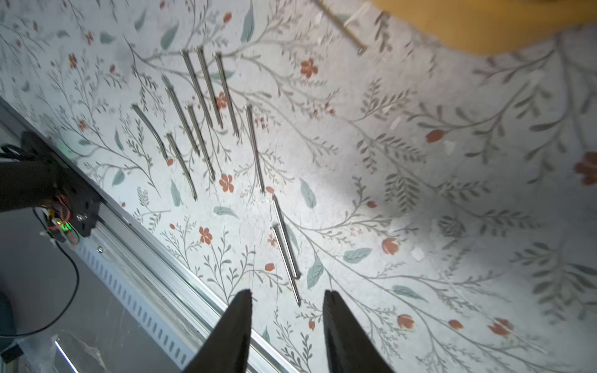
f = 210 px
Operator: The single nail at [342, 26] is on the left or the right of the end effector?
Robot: right
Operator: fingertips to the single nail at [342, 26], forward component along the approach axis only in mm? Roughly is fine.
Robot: ~127 millimetres
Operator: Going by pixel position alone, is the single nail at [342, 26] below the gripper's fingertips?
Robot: no
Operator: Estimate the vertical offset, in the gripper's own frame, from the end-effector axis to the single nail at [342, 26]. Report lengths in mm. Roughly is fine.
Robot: up by 116 millimetres
